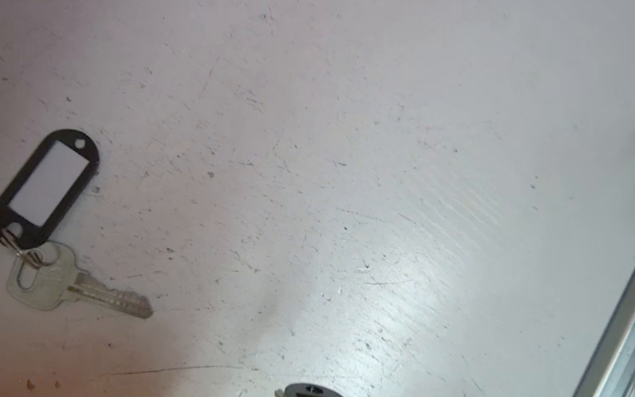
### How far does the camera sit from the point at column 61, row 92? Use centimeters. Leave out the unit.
16.6

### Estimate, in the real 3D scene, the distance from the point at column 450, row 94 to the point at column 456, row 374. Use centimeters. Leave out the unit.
12.6

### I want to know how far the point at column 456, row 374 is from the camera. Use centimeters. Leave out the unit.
18.9

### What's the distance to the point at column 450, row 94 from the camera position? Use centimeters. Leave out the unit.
19.8

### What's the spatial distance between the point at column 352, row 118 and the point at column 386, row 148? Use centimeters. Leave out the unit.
2.1

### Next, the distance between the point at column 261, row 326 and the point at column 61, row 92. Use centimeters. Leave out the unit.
11.9

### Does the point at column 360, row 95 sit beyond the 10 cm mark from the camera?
yes

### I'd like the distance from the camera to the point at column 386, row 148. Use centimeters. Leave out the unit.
19.0

